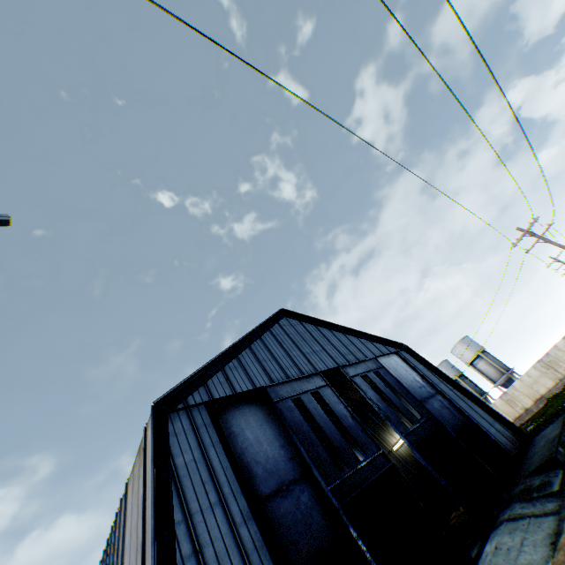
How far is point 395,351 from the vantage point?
25469 millimetres

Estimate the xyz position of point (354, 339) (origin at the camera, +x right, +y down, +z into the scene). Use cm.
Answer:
(627, 496, 2461)

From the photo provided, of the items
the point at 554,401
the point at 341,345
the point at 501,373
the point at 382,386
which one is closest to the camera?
the point at 382,386

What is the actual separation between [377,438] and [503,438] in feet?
38.7

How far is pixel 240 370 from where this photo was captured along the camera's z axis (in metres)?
15.9

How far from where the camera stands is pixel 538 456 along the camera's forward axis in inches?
672

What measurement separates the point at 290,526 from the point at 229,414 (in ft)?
16.7

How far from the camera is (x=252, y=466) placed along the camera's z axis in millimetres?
12094

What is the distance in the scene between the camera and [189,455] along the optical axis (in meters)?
11.0

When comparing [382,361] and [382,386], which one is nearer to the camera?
[382,386]

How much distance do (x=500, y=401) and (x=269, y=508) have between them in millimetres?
42180

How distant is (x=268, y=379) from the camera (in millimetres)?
16234

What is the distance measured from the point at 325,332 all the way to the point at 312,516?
13479mm

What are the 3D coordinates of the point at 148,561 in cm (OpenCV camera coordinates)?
(-402, 840, 849)

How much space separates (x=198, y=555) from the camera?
8617 millimetres

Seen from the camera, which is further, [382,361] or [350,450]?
[382,361]

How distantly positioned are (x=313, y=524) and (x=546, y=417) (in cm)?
2919

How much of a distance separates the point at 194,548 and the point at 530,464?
64.5ft

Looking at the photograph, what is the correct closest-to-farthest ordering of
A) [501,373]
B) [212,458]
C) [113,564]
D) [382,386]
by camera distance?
[212,458] < [113,564] < [382,386] < [501,373]

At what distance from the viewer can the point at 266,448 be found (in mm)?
13094

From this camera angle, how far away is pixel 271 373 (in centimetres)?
1669

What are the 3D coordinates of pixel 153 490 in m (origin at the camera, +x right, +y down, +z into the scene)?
(-4.22, 6.79, 9.23)

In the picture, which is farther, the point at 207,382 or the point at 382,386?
the point at 382,386
